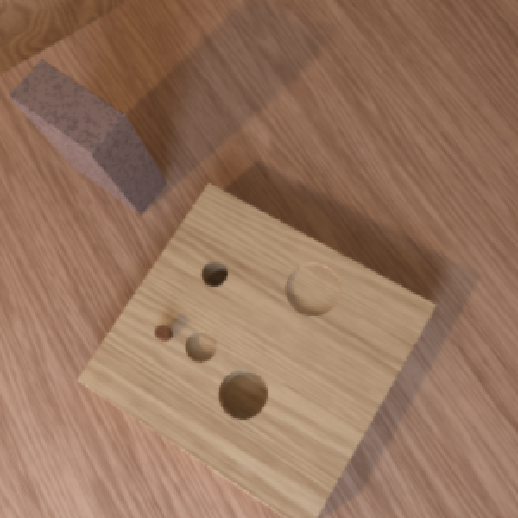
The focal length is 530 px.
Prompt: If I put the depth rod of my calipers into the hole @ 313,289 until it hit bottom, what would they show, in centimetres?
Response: 0.3

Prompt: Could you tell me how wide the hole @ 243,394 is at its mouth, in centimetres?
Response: 3.3

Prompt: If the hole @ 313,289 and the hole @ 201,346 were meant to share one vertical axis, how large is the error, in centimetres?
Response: 8.6

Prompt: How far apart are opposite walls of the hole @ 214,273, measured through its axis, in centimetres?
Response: 1.9

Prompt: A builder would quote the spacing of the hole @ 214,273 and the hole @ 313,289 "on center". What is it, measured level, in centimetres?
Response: 7.0

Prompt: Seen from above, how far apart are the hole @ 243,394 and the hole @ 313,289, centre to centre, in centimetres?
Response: 8.6

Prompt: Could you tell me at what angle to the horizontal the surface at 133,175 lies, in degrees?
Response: 90

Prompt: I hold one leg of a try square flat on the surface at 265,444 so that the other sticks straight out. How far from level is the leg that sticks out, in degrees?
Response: 90

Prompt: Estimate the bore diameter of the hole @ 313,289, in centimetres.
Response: 3.8

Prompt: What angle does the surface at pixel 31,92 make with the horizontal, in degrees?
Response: 0

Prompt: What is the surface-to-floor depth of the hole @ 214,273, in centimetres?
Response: 2.1

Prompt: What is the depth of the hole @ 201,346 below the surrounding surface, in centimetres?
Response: 0.6

